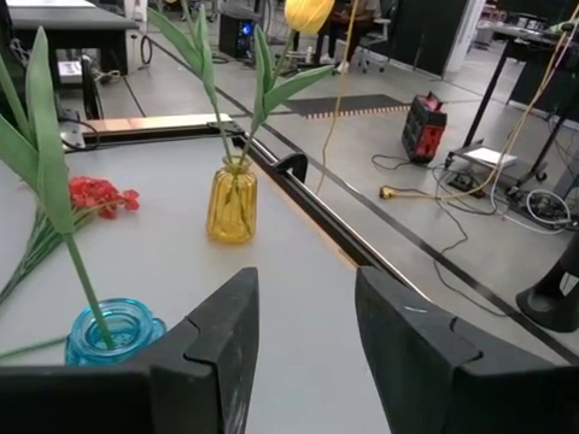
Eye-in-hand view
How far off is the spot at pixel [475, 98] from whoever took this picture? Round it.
around 18 feet
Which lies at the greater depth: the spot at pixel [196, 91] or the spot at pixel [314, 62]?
the spot at pixel [314, 62]
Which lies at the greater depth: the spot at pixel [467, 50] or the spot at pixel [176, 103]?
the spot at pixel [467, 50]
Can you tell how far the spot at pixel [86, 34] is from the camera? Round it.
around 3 feet
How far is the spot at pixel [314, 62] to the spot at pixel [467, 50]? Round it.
around 8 feet
